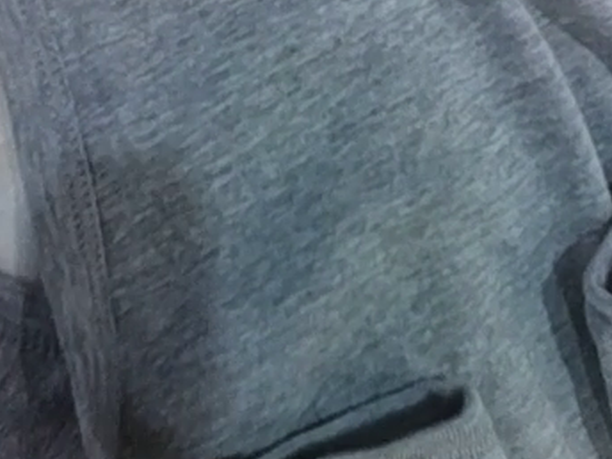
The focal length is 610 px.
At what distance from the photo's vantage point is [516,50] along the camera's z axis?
0.133 metres

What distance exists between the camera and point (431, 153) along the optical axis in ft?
0.436

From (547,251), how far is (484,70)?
4.6 cm

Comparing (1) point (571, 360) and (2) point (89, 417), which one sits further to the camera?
(1) point (571, 360)

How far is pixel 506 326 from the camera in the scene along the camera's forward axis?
137 mm

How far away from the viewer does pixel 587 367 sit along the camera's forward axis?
5.52 inches

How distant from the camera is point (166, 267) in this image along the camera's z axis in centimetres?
12.4

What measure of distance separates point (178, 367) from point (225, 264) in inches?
0.95

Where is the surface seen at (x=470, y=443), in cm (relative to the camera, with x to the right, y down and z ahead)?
(3.8, 5.1, 13.3)

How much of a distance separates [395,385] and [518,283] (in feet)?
0.124

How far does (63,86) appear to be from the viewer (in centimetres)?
11.9

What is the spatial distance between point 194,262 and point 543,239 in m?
0.082

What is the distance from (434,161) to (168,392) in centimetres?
7.7

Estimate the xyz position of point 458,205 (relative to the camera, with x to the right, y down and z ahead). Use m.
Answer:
(0.034, -0.005, 0.134)

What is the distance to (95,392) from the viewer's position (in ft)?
0.390

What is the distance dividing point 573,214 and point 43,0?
5.27 inches

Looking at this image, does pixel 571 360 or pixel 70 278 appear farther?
pixel 571 360

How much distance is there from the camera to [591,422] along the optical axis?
0.460ft

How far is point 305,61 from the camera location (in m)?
0.128

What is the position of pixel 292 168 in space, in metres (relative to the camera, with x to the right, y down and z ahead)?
(-0.003, -0.013, 0.127)
